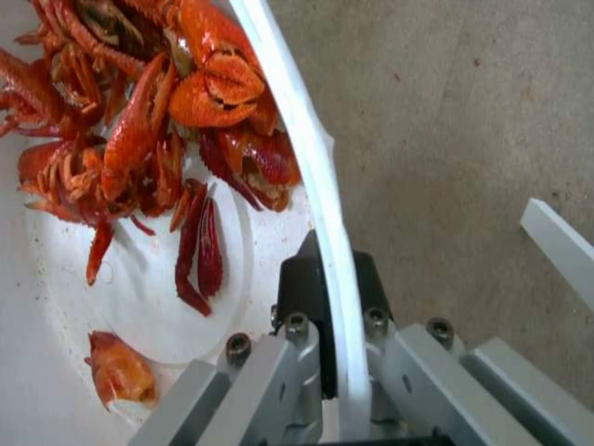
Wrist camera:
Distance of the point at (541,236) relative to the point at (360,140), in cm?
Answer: roughly 38.0 cm
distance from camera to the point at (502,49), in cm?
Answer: roughly 59.5 cm
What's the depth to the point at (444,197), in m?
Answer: roughly 0.679 m
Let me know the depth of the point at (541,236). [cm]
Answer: roughly 57.8 cm
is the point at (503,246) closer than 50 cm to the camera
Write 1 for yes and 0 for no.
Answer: 0
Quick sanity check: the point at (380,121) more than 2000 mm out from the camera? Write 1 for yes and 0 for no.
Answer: 0
